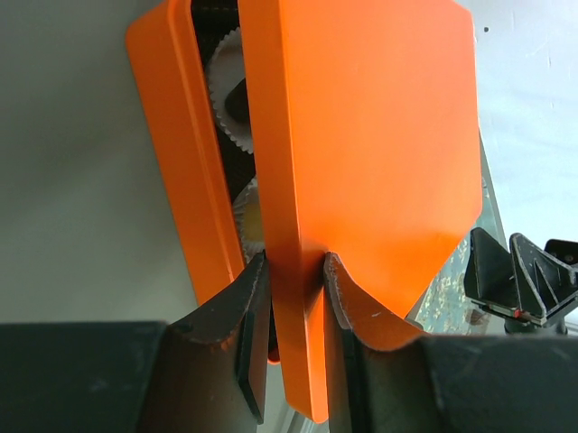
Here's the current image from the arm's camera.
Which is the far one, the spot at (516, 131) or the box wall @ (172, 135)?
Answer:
The spot at (516, 131) sits farther back.
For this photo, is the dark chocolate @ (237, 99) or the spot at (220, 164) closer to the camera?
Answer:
The spot at (220, 164), by the look of it.
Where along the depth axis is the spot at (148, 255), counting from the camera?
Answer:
8.0 inches.
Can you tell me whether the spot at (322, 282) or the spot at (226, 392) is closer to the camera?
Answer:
The spot at (226, 392).
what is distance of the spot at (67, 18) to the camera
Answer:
6.4 inches.
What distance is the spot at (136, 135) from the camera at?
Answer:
I'd estimate 7.6 inches.
